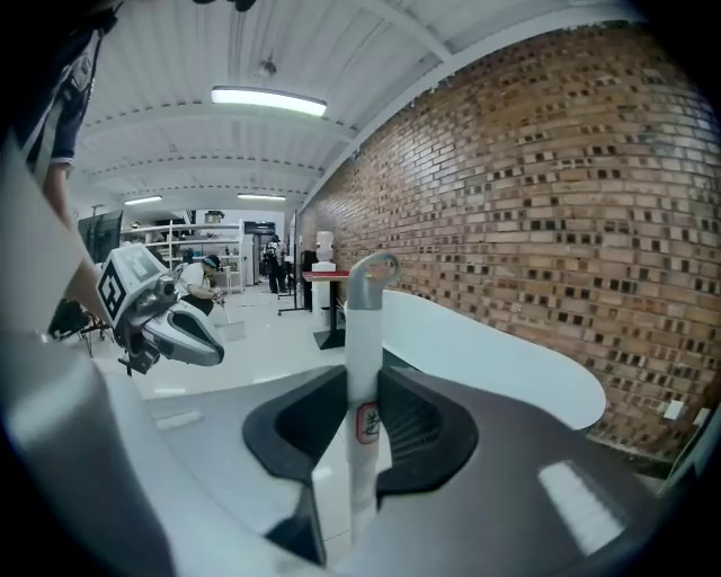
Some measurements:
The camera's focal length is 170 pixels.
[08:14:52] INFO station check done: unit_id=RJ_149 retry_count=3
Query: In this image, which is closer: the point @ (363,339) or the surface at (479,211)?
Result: The point @ (363,339)
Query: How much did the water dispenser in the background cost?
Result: Can't tell from the photo.
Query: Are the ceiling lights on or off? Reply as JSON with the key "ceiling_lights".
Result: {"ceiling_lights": "on"}
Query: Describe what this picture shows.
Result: A wrist-mounted fisheye view of a gripper with dark jaws around a white stick with a grey hooked top, in a bright workshop with a brick wall and people in the background.
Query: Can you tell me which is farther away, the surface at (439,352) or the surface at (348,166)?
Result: The surface at (348,166)
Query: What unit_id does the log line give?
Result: The unit_id in the log line is RJ_149.
